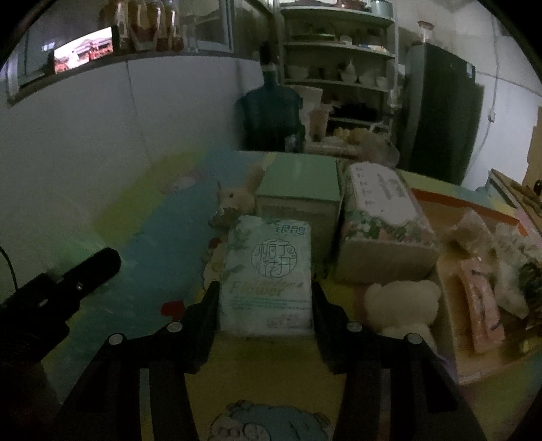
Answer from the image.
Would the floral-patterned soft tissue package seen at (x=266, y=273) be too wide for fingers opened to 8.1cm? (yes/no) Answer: No.
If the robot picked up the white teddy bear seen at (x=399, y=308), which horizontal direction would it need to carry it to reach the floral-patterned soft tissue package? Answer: left
